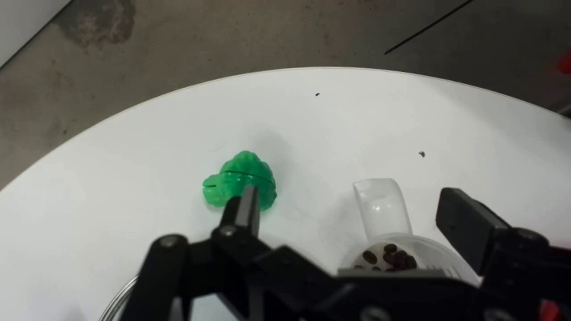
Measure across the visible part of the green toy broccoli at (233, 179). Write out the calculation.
Real span ~ 6.0 cm
Endpoints: (207, 177), (275, 183)
Apparent span = sqrt((275 - 207)**2 + (183 - 177)**2) = 68 px
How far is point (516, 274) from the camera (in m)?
0.089
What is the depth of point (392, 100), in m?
0.305
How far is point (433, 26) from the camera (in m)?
1.015
